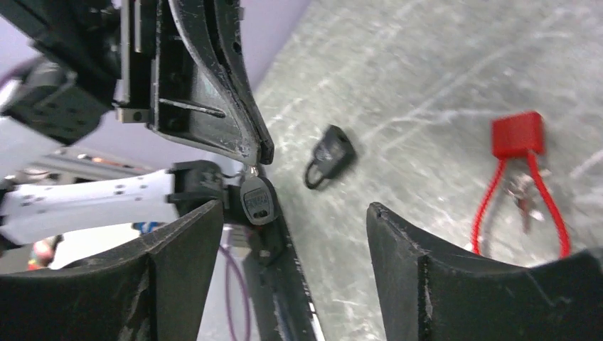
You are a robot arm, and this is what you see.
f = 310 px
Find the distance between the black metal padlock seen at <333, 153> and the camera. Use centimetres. 38.7
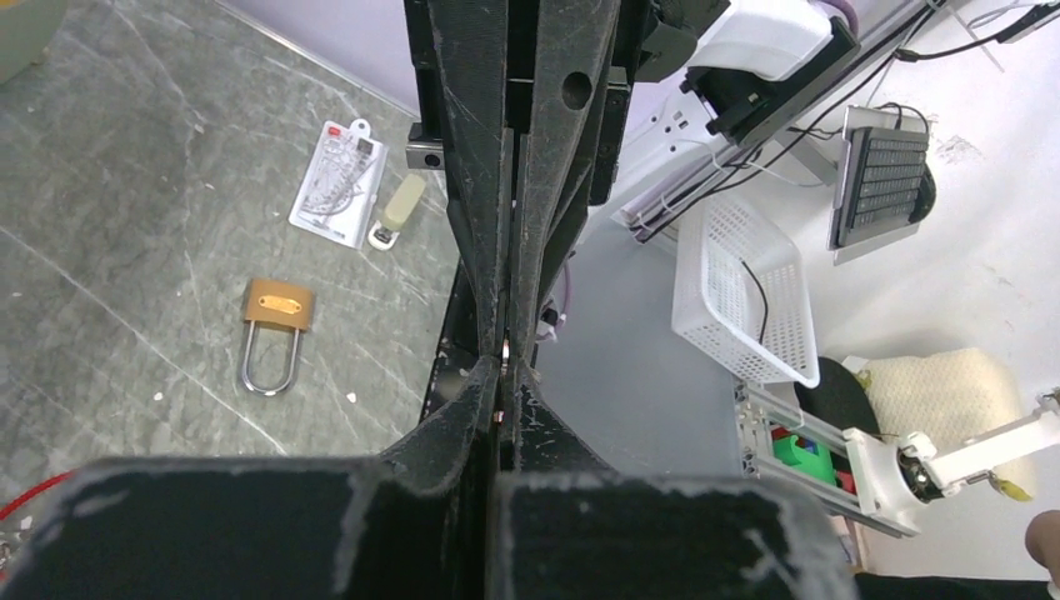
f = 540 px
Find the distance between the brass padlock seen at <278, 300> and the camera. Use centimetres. 52.1
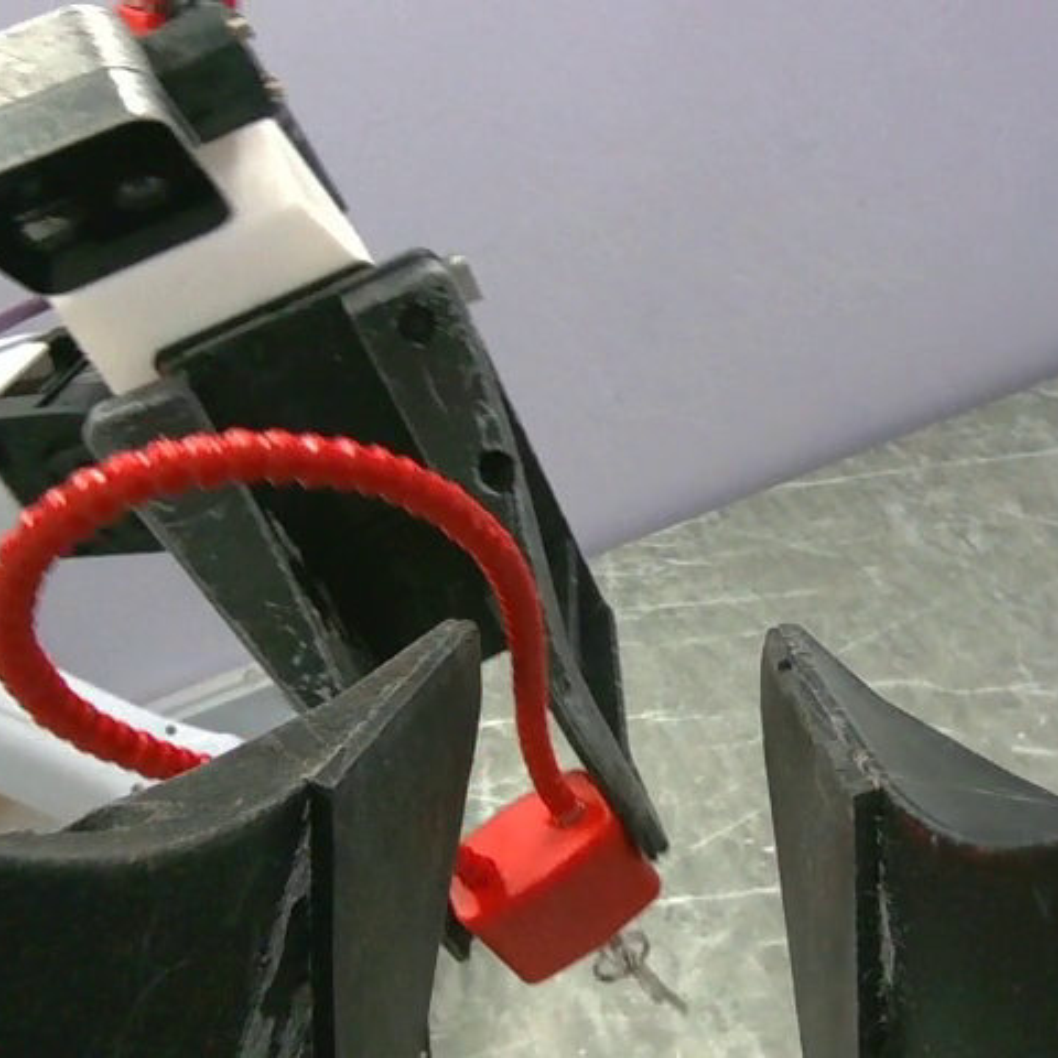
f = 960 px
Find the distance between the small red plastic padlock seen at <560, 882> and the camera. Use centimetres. 17.3
